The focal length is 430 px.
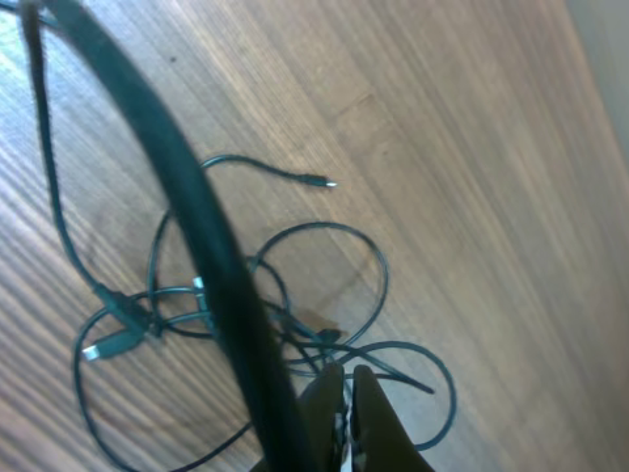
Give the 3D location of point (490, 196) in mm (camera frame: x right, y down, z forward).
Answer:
(174, -39, 405)

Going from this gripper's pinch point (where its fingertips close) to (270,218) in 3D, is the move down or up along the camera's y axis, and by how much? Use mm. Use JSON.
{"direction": "up", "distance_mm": 47}

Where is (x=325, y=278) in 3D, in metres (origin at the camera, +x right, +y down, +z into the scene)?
(0.009, 0.033, 0.331)

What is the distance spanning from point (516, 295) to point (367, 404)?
40.8cm

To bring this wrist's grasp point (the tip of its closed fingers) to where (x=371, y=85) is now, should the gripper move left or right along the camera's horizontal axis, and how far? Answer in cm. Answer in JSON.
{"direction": "right", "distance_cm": 3.9}

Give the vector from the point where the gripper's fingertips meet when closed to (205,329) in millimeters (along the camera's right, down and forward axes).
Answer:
(-81, 29, 199)

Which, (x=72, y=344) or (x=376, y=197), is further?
(x=376, y=197)

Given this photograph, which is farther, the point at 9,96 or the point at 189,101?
the point at 189,101

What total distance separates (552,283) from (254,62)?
384 mm

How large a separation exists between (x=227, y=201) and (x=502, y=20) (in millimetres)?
326

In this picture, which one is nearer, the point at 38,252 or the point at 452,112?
the point at 38,252

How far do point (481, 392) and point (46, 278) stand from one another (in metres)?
0.38

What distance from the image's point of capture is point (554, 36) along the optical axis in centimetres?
43.7

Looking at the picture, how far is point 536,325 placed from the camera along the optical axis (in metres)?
0.44

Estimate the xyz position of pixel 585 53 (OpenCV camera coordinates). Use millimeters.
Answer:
(312, -211, 461)

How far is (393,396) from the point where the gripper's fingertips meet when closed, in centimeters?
29.6

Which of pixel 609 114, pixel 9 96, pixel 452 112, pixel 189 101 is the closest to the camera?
pixel 9 96

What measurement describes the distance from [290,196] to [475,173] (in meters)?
0.19

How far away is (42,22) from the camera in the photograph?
24.9 centimetres

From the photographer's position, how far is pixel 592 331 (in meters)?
0.49

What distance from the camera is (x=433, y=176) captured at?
37.3 centimetres

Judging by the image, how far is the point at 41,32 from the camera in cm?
24.9

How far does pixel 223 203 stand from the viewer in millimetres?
295

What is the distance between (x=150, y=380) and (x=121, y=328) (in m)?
0.04

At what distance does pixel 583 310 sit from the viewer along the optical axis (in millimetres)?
480

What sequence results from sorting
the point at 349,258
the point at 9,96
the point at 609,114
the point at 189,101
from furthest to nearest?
the point at 609,114 → the point at 349,258 → the point at 189,101 → the point at 9,96

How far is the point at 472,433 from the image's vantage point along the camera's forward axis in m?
0.41
